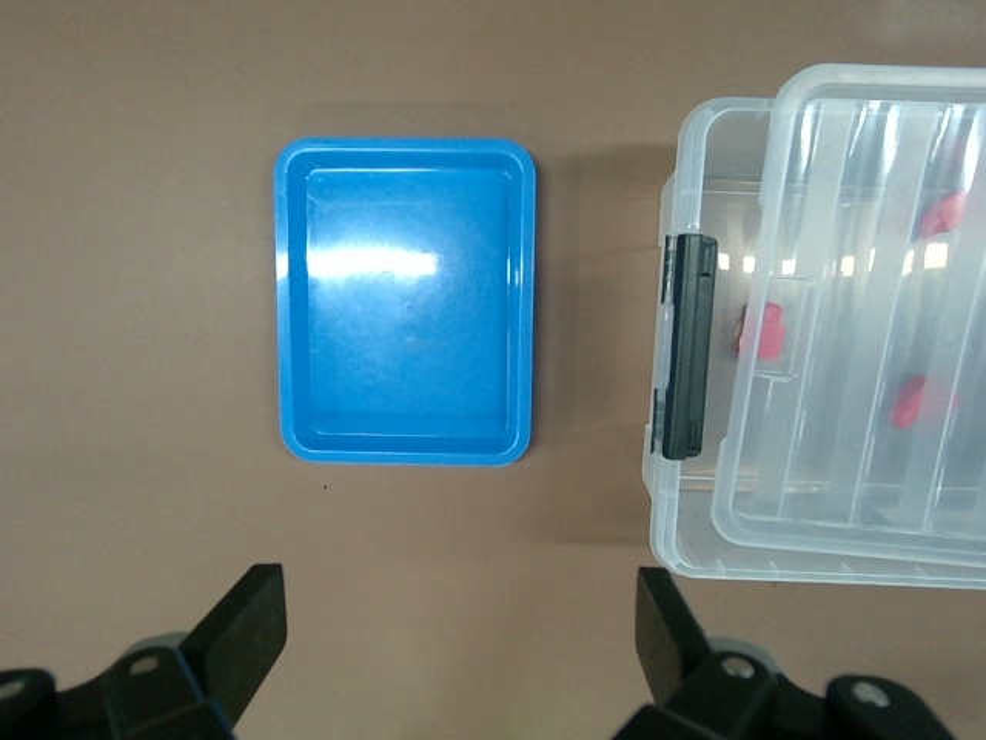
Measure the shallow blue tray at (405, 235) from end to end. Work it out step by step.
Real size ≈ 32.7 cm
Endpoints: (401, 462), (405, 141)
Size in the image = sqrt((405 - 401)^2 + (462 - 141)^2) = 321 px
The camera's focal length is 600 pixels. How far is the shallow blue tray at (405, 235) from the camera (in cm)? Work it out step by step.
Distance = focal length * real size / size in the image = 600 * 32.7 / 321 = 61.1 cm
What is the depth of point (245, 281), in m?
0.639
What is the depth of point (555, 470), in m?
0.660
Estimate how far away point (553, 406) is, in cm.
65.0
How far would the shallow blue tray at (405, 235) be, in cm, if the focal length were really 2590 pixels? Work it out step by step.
Distance = focal length * real size / size in the image = 2590 * 32.7 / 321 = 263.8 cm
